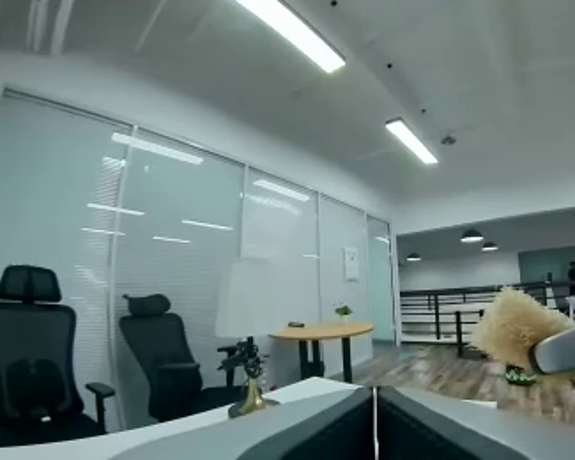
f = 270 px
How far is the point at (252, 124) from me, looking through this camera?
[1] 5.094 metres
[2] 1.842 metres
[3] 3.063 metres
[3] 3.063 metres
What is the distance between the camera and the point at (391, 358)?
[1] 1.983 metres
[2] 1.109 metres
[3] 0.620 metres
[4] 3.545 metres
[4] 3.545 metres
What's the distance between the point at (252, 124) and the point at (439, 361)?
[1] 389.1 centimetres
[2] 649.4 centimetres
[1] 389.1 centimetres
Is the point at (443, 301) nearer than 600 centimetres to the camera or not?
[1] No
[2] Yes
[2] Yes
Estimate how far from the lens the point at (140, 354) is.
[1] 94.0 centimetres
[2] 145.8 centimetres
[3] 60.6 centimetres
[2] 145.8 centimetres
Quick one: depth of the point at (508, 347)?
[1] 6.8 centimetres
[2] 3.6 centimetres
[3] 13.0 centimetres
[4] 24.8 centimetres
[3] 13.0 centimetres
